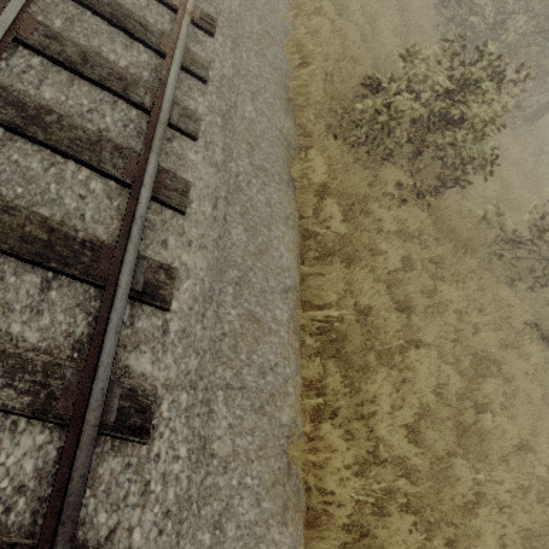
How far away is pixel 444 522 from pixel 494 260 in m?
5.14

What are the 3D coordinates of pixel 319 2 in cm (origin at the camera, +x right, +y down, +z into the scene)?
(87, -550, 892)

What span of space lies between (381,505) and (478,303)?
4.28 metres

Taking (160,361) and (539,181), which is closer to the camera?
(160,361)

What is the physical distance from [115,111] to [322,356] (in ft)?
11.5

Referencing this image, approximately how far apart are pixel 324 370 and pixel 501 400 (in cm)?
314

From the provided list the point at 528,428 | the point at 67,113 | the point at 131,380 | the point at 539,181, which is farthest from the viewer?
the point at 539,181

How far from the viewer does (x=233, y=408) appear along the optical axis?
3.88 meters

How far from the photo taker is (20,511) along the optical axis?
2.49 m

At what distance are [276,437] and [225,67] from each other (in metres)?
4.37

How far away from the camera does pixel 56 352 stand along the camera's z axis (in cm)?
291

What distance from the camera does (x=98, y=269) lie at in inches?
129

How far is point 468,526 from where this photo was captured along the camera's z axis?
18.3 ft

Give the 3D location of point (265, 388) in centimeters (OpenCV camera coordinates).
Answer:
(-11, 100, 419)

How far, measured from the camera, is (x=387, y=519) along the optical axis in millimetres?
4903

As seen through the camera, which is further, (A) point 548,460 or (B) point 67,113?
(A) point 548,460

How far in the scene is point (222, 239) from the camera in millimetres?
4529

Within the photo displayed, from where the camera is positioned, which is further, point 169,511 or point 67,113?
point 67,113

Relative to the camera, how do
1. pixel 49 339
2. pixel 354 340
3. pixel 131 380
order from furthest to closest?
pixel 354 340
pixel 131 380
pixel 49 339

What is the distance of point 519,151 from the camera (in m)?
14.3

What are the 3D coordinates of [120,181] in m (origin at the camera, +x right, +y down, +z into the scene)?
(-1.35, -0.81, 3.74)

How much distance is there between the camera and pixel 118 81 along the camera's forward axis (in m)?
4.17

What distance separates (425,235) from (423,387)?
3.22m
